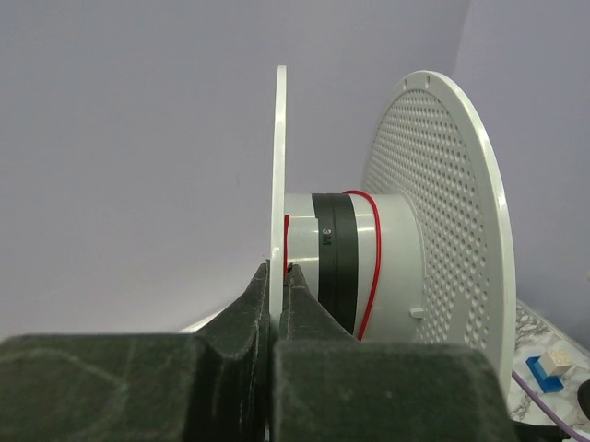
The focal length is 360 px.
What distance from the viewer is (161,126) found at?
54.3 cm

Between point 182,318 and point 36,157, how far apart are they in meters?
0.445

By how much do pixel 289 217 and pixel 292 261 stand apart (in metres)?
0.021

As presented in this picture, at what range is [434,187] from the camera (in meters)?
0.141

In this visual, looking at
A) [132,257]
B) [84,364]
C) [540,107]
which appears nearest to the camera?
[84,364]

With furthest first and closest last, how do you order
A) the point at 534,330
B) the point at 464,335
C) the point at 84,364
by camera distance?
the point at 534,330 → the point at 464,335 → the point at 84,364

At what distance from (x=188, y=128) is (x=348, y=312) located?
49.4cm

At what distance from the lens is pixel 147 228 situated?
625mm

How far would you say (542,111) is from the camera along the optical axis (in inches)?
27.14

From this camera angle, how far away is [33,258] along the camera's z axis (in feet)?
1.781

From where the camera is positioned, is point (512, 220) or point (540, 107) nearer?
point (540, 107)

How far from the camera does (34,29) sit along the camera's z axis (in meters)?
0.415

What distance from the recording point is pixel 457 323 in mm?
122

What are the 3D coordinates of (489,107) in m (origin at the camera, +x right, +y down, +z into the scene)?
(0.417, -0.256, 0.775)

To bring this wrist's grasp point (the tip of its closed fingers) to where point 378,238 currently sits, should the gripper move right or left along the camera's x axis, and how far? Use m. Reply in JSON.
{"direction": "right", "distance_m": 0.041}

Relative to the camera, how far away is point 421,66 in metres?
0.760

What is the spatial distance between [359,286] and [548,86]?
0.733m

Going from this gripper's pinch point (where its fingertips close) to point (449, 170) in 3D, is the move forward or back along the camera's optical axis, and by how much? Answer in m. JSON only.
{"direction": "back", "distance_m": 0.019}

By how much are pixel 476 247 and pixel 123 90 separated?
1.695 feet

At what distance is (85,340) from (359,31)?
71.0 cm

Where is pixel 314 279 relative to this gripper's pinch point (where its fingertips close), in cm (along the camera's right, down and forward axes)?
(1.4, 0.4, 0.2)

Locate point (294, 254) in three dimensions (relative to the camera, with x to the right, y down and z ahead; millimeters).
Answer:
(-1, 12, 152)

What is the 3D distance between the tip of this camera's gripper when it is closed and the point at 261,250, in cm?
66.6

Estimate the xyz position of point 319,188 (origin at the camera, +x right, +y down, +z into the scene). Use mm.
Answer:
(48, -82, 800)

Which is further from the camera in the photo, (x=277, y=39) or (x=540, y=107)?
(x=540, y=107)

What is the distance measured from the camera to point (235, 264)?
79.2 cm

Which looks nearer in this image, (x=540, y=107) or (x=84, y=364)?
(x=84, y=364)
